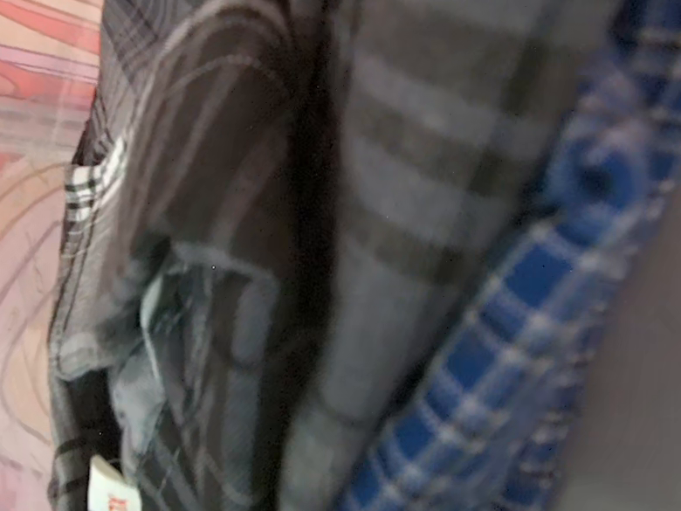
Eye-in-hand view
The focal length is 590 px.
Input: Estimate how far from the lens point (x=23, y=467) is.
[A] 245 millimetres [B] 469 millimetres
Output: [B]
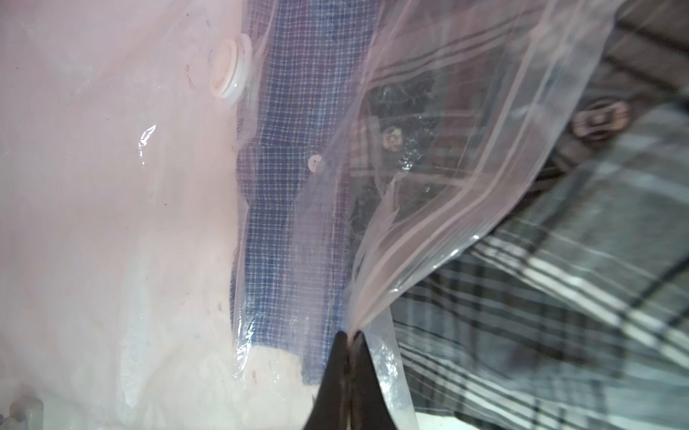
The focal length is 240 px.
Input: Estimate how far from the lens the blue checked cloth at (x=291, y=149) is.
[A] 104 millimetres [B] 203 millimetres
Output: [B]
